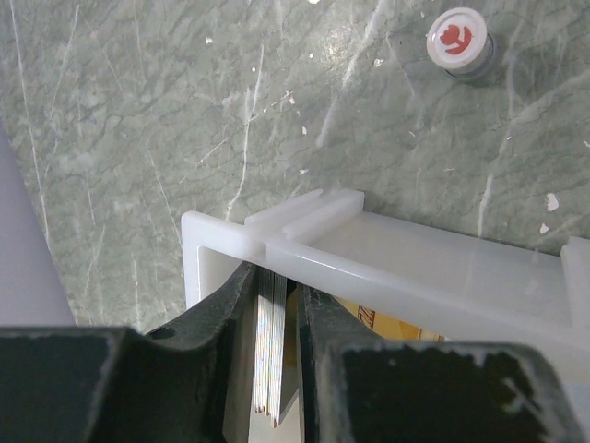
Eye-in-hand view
Aligning the TCP with the white tray at x=415, y=267 requires a shift to the right.
